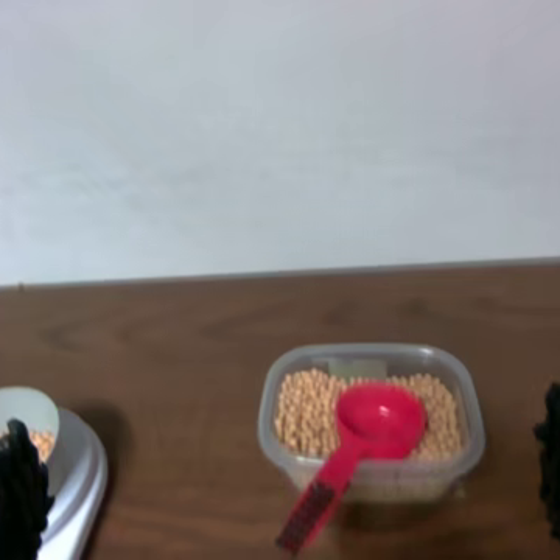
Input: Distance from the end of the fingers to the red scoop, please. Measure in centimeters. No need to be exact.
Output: The red scoop sits 30 cm from the gripper's fingertips.
